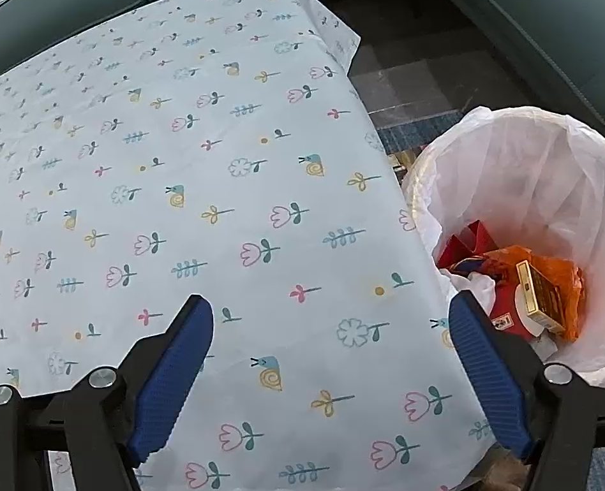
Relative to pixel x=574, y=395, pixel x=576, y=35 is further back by three hundred forty-one millimetres.
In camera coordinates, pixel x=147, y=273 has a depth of two hundred forty millimetres.
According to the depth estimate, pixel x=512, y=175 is three hundred sixty-three millimetres from the camera.
